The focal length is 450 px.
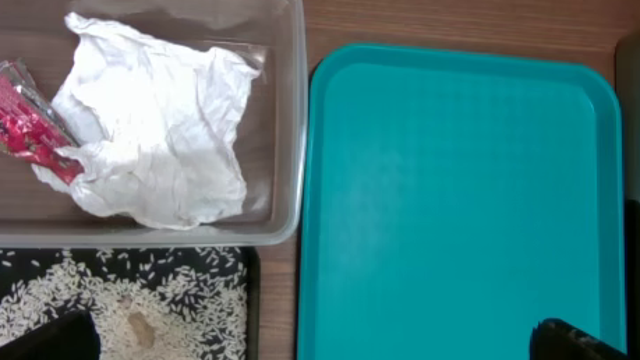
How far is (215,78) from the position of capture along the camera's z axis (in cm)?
38.7

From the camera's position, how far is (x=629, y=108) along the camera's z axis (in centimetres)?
44.5

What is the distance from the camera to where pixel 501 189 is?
0.43 metres

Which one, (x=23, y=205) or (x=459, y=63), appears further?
(x=459, y=63)

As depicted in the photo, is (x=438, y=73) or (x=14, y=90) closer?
(x=14, y=90)

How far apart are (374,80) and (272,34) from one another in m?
0.10

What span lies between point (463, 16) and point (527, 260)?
244mm

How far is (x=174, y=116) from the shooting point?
1.235ft

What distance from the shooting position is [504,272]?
42.3 centimetres

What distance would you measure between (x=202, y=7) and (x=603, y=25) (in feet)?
1.33

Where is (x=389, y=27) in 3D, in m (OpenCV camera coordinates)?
(0.066, -0.146, 0.430)

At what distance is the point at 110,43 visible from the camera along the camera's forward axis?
363 millimetres

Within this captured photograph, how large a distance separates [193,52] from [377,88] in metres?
0.17

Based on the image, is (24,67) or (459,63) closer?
(24,67)

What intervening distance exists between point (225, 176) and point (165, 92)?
85mm

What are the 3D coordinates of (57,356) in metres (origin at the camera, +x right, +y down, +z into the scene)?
(-0.047, 0.032, 0.080)

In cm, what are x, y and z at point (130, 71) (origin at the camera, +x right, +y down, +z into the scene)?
(-15.5, -8.8, 36.7)

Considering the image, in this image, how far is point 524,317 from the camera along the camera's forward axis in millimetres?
421

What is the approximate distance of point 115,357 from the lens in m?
0.36

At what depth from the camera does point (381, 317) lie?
0.40 metres

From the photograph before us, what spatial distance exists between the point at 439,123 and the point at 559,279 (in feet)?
0.62
